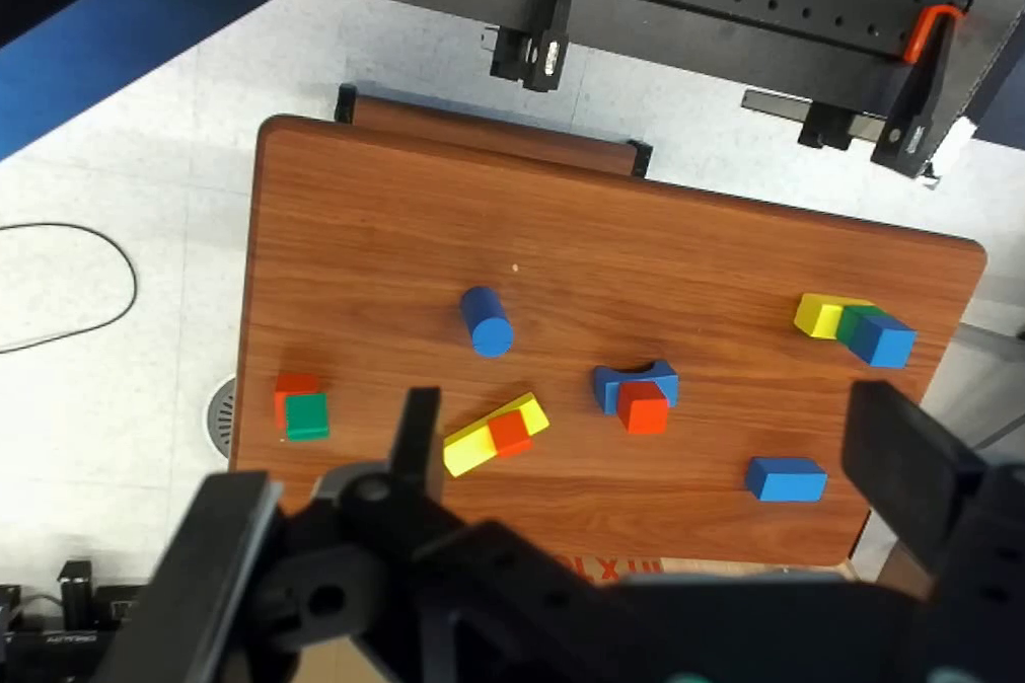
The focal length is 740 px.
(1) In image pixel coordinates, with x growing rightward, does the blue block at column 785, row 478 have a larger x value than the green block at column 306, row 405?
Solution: Yes.
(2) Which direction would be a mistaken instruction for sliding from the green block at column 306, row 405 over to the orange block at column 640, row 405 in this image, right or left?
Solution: Left.
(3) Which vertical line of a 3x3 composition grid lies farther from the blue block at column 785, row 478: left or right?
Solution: Left.
